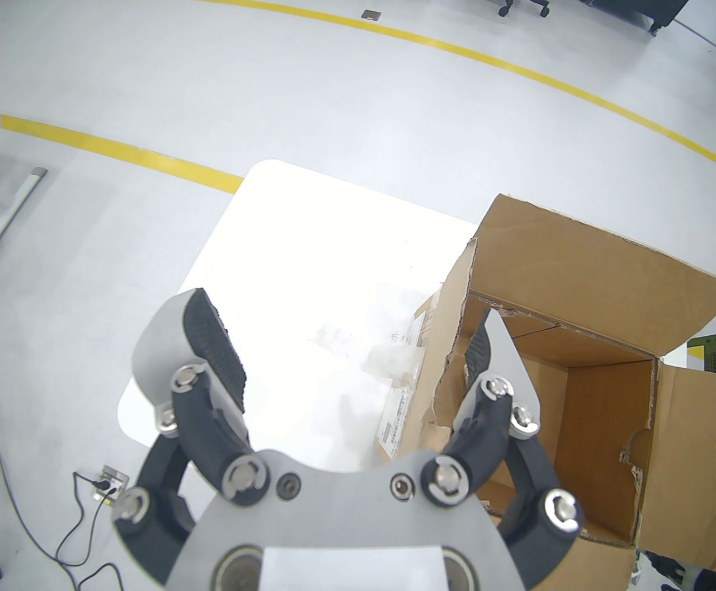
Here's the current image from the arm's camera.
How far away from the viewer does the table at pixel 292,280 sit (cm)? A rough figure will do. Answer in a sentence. The distance from the camera to the table at pixel 292,280 is 50 centimetres.
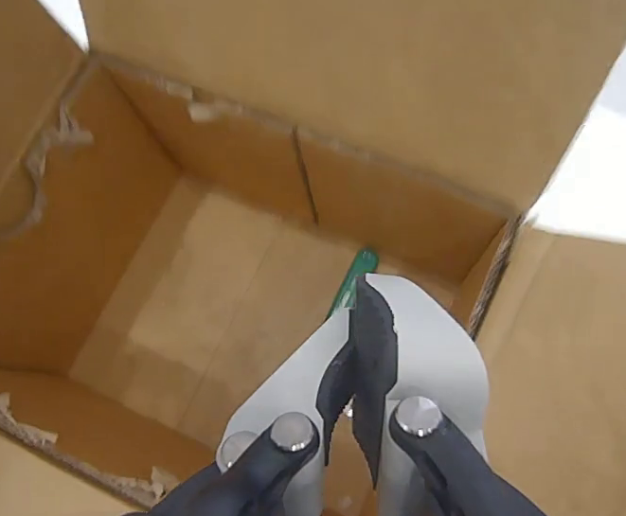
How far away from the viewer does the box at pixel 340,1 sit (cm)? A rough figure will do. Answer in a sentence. The distance from the camera to the box at pixel 340,1 is 24 centimetres.
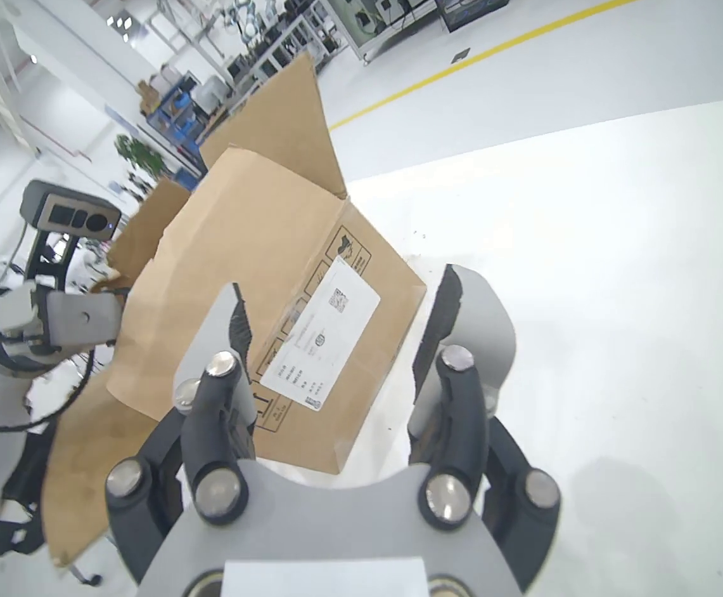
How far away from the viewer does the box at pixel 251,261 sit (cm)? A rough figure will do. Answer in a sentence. The distance from the camera to the box at pixel 251,261 is 24 centimetres.
